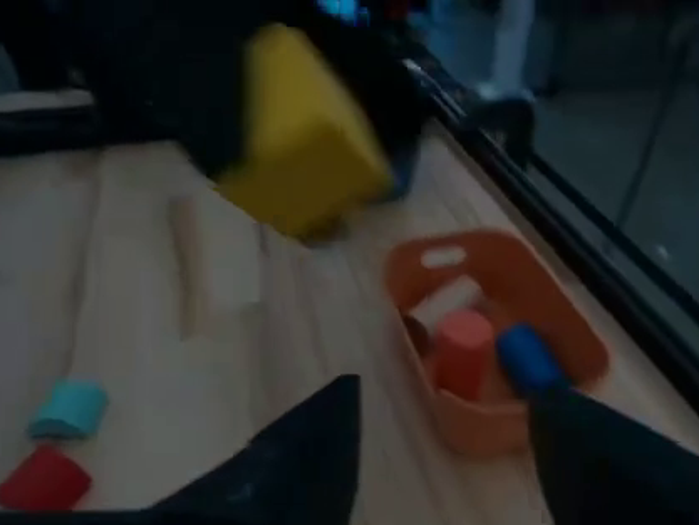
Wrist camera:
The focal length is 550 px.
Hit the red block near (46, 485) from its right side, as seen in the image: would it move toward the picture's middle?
No
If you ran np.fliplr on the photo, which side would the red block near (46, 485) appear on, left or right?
Right
